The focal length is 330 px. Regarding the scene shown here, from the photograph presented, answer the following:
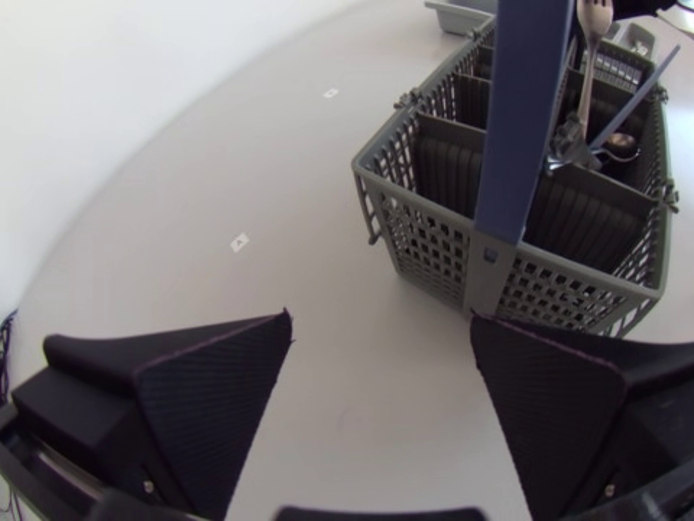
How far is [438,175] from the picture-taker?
0.18 metres

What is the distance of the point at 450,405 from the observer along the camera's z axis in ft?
0.63

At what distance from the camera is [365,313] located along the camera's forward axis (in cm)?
24.0

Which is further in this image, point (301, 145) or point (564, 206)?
point (301, 145)

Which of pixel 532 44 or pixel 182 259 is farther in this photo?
pixel 182 259

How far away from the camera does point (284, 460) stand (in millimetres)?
202

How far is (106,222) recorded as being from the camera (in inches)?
16.42

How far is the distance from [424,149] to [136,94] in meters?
0.54

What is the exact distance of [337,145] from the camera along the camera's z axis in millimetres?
337

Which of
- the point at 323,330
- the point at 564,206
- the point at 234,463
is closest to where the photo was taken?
the point at 234,463

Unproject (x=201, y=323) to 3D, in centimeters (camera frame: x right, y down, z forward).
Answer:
(-13.4, 5.9, 27.7)

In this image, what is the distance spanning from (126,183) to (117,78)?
18.4cm

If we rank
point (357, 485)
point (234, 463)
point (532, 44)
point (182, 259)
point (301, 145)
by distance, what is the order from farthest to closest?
point (301, 145)
point (182, 259)
point (357, 485)
point (234, 463)
point (532, 44)

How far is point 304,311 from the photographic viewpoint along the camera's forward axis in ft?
0.83

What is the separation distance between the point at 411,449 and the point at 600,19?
1.014ft

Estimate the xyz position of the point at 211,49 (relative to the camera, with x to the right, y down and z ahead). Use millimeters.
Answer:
(-260, -376, 475)

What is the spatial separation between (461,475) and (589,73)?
10.75 inches

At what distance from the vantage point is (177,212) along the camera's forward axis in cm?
36.4

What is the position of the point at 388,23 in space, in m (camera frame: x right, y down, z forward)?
(0.065, -0.428, 0.480)

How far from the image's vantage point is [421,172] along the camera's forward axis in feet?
0.62

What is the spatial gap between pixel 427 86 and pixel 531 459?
0.18m

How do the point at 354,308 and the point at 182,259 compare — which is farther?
the point at 182,259

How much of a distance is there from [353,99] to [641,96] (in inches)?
12.71
